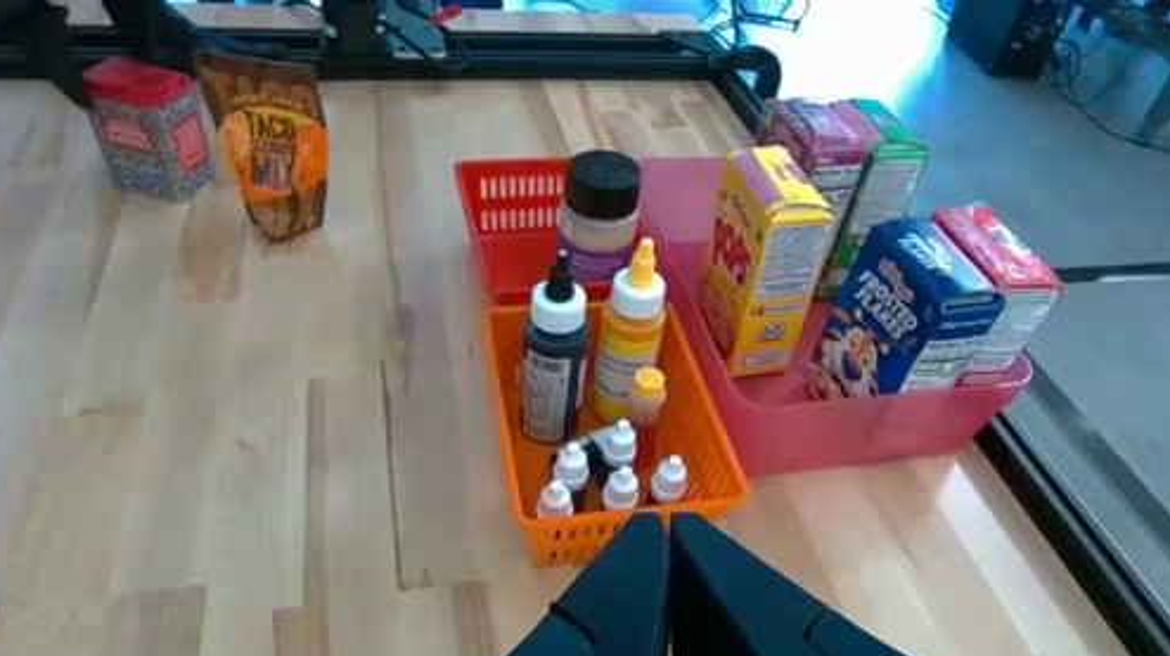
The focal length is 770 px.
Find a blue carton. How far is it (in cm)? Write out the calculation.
Pixel: (915, 311)
Opposite edges: (874, 393), (951, 239)
Size in pixels = sqrt((951 - 874)**2 + (393 - 239)**2) = 172 px
Physical size ~ 9.0 cm
Distance from the camera = focal length * physical size / size in pixels = 770 * 9.0 / 172 = 40.3 cm
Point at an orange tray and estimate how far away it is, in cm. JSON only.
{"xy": [569, 541], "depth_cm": 37.2}
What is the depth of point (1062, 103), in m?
3.070
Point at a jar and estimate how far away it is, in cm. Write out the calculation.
Pixel: (600, 202)
Opposite edges: (592, 281), (603, 151)
Size in pixels = sqrt((603 - 592)**2 + (281 - 151)**2) = 130 px
Physical size ~ 7.5 cm
Distance from the camera = focal length * physical size / size in pixels = 770 * 7.5 / 130 = 44.4 cm
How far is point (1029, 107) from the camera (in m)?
2.996
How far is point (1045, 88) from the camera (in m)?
3.140
